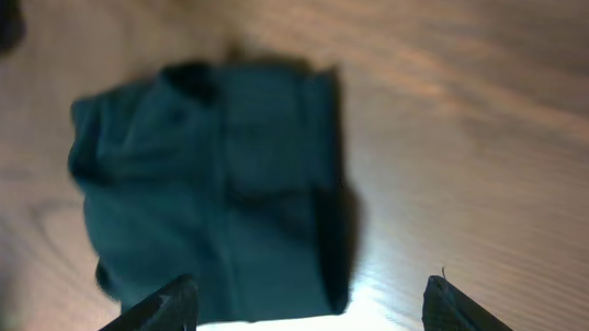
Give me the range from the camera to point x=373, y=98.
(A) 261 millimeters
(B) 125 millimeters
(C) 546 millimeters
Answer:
(A)
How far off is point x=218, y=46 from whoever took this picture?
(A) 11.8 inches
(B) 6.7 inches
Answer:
(A)
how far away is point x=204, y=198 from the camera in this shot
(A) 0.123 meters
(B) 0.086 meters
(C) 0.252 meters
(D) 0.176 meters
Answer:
(C)
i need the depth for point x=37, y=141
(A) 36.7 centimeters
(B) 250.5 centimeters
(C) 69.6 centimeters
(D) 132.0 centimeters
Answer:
(A)
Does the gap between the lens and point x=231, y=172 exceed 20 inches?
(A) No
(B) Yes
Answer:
(A)
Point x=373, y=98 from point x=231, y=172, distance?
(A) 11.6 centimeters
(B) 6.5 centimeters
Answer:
(A)
